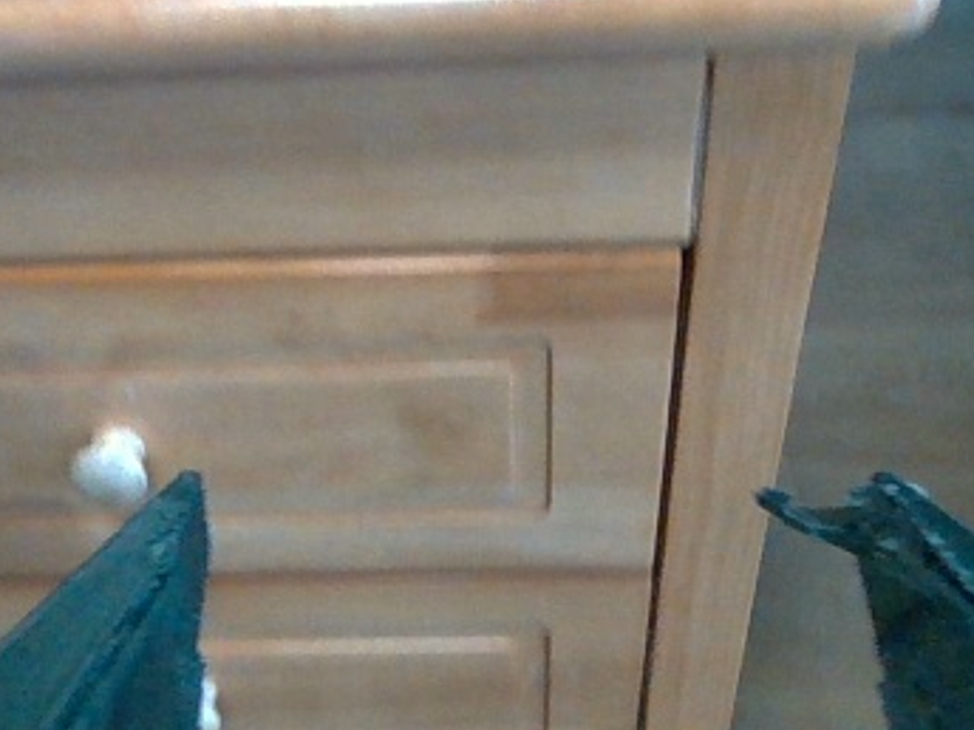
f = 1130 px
<question>fingertips to the left of the drawer seen at (377, 411)?</question>
<answer>no</answer>
<question>Which sideways move, left or right, lines the gripper up with the round pale knob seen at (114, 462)?</question>
<answer>left</answer>
<question>Is 0.34 m of forward travel enough to carry the fingertips beyond the point where they line up with the round pale knob?</question>
<answer>yes</answer>
